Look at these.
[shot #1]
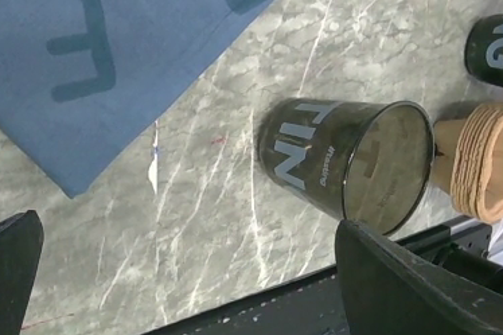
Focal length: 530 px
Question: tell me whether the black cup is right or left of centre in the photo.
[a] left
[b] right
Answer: b

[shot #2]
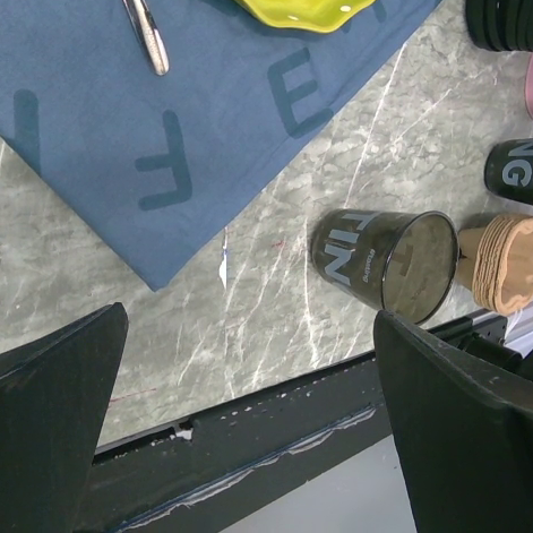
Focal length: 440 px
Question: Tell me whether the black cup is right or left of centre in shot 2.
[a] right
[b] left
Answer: a

